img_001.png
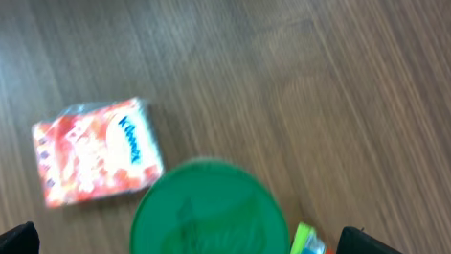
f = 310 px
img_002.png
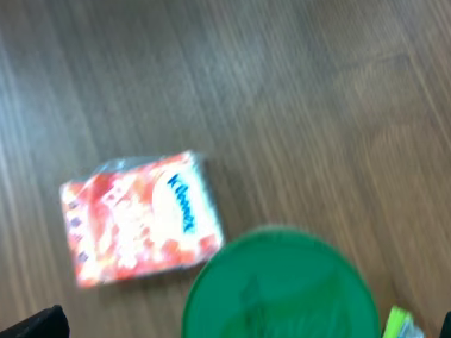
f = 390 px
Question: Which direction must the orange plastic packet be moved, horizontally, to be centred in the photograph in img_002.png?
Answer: right

